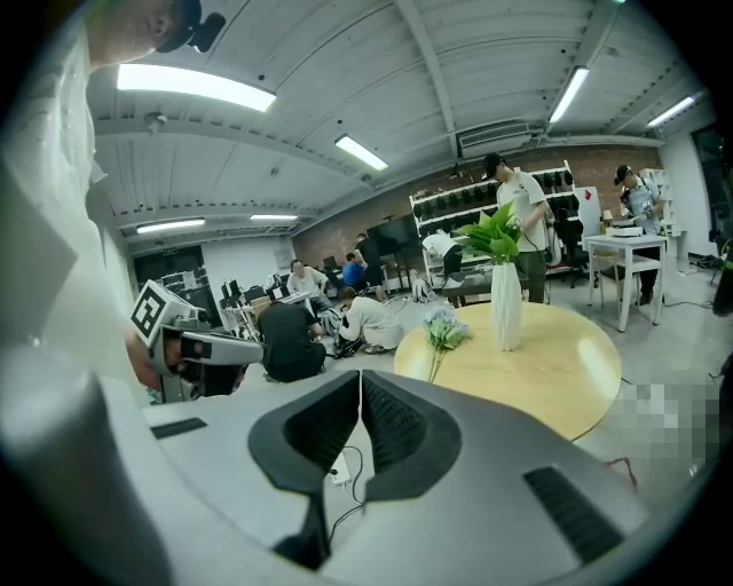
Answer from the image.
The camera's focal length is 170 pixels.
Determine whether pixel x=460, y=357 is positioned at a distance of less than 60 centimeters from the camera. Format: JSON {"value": true}
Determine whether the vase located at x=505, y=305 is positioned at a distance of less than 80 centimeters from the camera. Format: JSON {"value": true}
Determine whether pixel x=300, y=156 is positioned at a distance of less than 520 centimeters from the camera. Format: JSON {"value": true}
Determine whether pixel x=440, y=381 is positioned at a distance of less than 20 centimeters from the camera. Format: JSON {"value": false}
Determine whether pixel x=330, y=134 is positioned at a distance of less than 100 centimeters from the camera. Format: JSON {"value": false}
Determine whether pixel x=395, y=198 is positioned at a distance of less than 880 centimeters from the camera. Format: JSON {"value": true}
